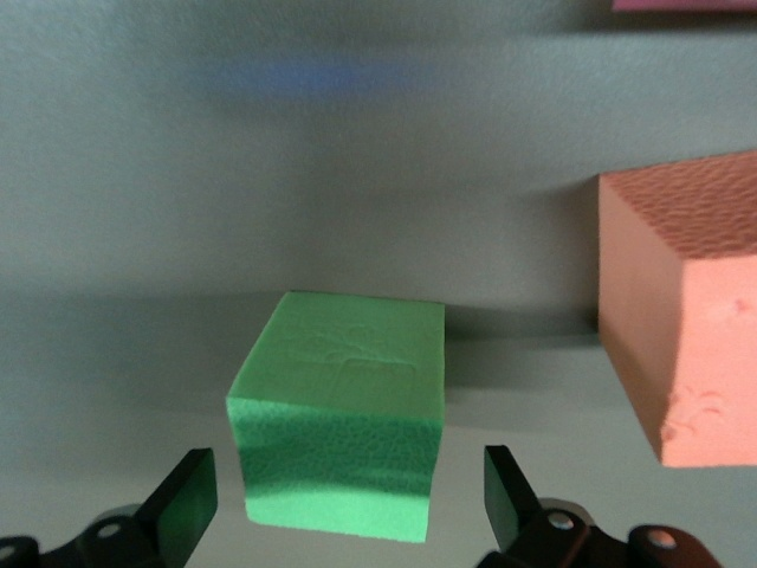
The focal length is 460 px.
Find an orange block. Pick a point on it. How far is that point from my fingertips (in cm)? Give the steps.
Where the fingertips would meet: pixel (351, 452), depth ≈ 16.4 cm
Orange block: pixel (691, 315), depth ≈ 9.4 cm
Forward = object depth - fingertip depth = 9.4 - 16.4 = -7.0 cm
Right of the fingertips ≈ 7.5 cm
Down from the fingertips ≈ -5.4 cm
Distance = √(forward² + right² + down²) = √((-7.0)² + 7.5² + (-5.4)²) = 11.6 cm
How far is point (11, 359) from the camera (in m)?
0.206
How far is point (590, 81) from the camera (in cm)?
12.4
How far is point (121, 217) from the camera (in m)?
0.162
